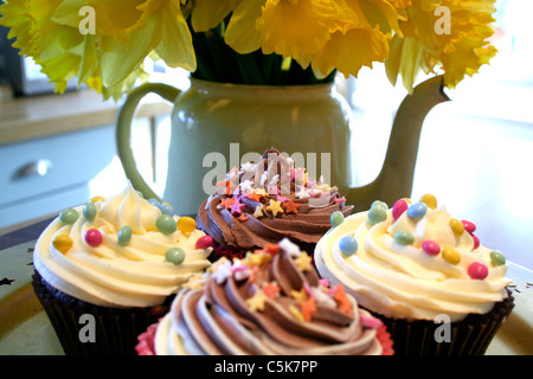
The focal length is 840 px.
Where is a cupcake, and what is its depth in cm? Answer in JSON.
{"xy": [265, 312], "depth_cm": 26.4}
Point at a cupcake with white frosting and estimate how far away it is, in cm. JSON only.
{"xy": [419, 275], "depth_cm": 30.1}
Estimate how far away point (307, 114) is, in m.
0.336
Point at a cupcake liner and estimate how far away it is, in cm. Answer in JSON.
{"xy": [458, 333], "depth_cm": 30.2}
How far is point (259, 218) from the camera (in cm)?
34.5
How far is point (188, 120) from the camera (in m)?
0.342
